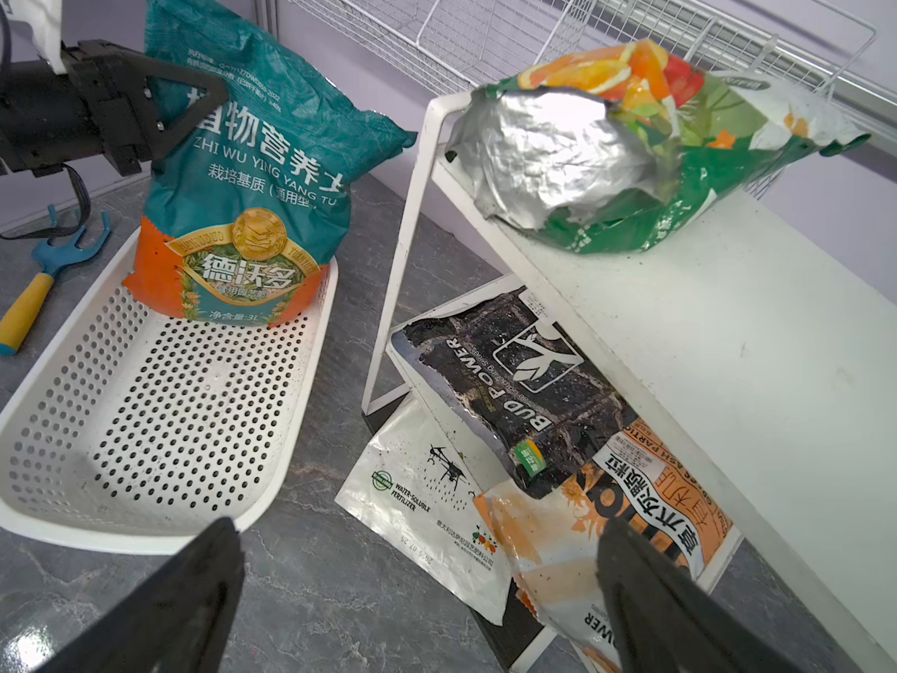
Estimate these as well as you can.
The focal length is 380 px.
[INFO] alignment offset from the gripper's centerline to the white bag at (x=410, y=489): 1 cm to the left, 24 cm down
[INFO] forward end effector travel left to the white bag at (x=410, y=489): 23 cm
